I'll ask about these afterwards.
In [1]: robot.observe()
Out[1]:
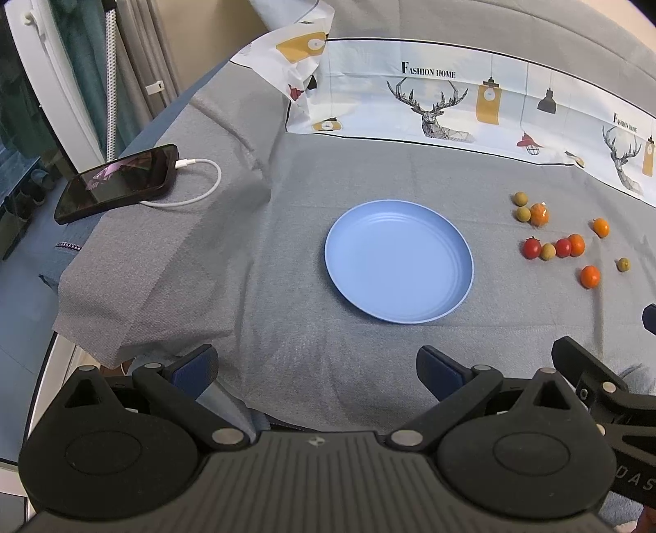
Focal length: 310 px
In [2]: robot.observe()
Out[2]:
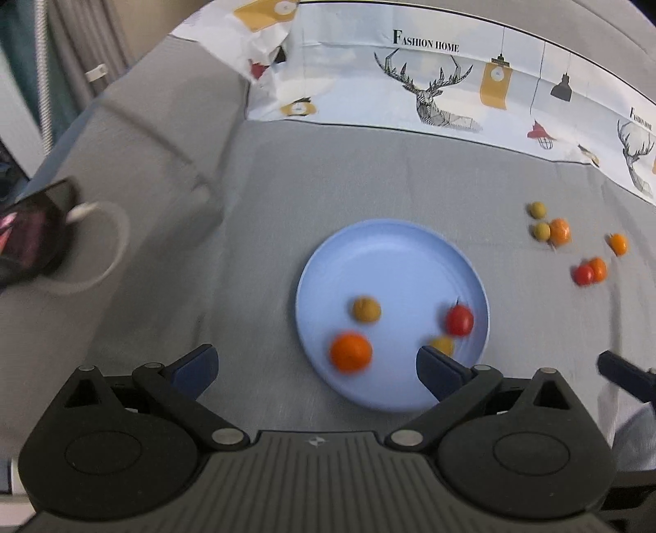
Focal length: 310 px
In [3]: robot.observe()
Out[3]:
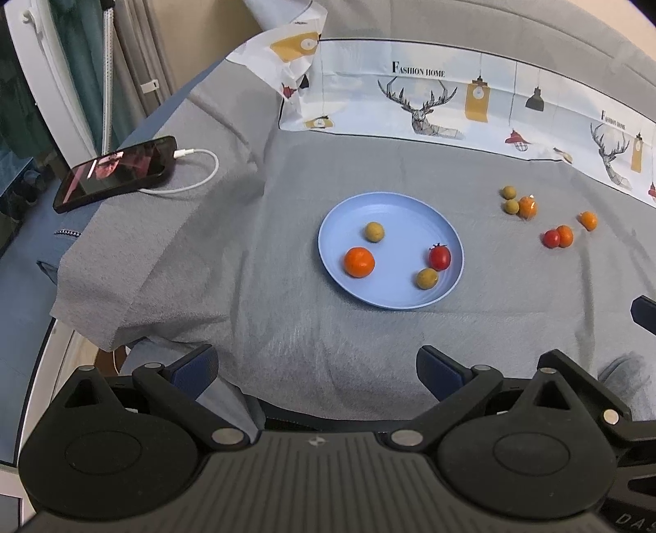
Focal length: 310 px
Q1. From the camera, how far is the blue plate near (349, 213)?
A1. 0.432 m.

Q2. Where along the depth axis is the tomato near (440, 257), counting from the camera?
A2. 0.375 m.

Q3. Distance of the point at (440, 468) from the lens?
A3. 0.049 m.

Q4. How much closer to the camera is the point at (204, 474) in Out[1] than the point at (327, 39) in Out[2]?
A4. 0.382 m.

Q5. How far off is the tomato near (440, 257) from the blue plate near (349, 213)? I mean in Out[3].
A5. 0.144 m.

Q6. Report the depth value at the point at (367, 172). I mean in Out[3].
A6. 0.512 m.

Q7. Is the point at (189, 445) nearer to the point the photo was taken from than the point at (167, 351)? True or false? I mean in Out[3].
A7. True.

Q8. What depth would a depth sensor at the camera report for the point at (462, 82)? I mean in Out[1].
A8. 0.540 m.

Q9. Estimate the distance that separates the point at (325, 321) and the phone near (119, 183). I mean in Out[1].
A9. 0.282 m.

